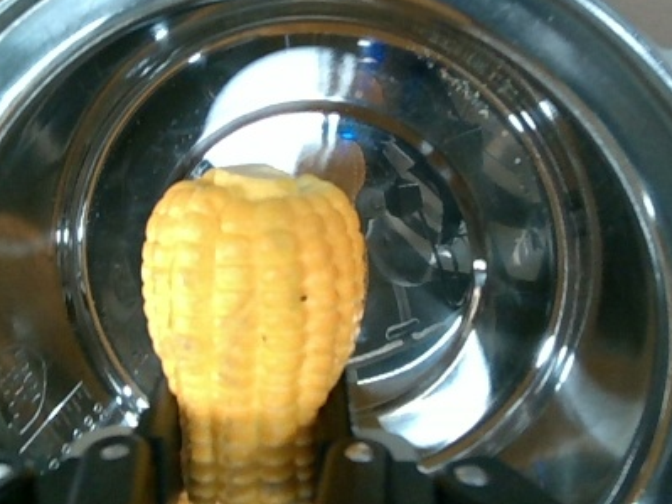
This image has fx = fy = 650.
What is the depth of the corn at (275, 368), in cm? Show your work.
Physical span ~ 3.8 cm
Opposite edges: (164, 368), (342, 368)
Span in the image = 342 - 164 = 178 px
Distance = focal length * physical span / span in the image = 650 * 3.8 / 178 = 13.9 cm
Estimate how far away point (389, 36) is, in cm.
18.4
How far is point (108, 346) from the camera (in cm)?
21.0
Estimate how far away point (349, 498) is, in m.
0.103
